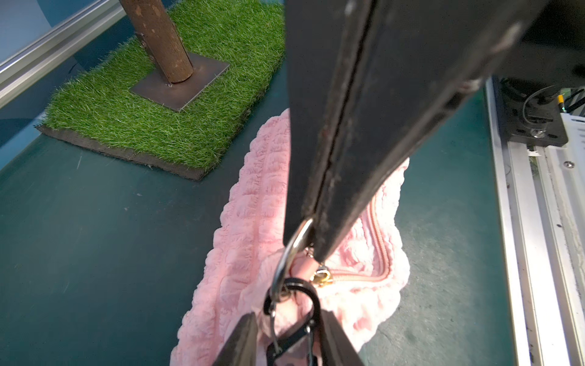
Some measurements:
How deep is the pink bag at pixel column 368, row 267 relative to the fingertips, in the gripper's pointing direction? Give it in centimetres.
2.7cm
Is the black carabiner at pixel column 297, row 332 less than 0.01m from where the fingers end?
No
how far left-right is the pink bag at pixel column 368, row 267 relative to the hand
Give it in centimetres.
Right 4.7cm
